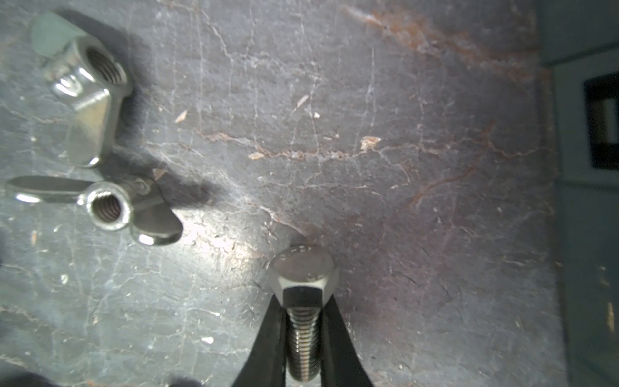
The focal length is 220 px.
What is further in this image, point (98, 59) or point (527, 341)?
point (527, 341)

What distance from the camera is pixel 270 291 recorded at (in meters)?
0.10

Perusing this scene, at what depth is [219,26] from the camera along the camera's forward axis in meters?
0.08

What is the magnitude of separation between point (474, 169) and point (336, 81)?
0.213 ft

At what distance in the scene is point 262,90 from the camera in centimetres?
8.5

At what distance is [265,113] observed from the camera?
0.09m

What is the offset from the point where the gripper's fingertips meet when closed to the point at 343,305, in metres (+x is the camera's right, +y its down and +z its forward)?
(0.019, 0.001, 0.004)

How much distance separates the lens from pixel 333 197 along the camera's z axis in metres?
0.09

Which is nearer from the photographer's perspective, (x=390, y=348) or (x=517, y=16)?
(x=517, y=16)

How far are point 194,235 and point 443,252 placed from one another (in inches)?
4.27

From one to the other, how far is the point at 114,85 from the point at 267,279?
0.09m

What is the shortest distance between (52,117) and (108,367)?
0.11 meters

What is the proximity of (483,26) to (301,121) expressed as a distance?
7.4 cm

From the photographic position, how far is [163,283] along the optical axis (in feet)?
0.33

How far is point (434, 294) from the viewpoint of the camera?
9.7cm

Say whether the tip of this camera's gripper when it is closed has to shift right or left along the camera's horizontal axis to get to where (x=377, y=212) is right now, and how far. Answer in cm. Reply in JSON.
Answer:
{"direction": "right", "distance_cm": 3.2}

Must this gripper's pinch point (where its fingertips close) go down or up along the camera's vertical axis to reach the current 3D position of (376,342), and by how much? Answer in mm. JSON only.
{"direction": "down", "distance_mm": 18}

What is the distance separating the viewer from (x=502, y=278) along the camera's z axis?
0.10m

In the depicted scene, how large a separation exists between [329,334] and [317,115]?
2.80 inches

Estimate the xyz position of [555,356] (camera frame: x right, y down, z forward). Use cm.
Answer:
(11.6, 7.4, 10.0)

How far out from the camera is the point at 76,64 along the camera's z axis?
0.234 ft

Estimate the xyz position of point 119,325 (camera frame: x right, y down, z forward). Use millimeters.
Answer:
(-88, 63, 103)

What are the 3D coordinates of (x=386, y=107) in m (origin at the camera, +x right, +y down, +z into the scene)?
(0.032, -0.029, 0.085)

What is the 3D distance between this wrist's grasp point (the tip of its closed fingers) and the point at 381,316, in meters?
0.04

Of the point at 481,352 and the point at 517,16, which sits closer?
the point at 517,16
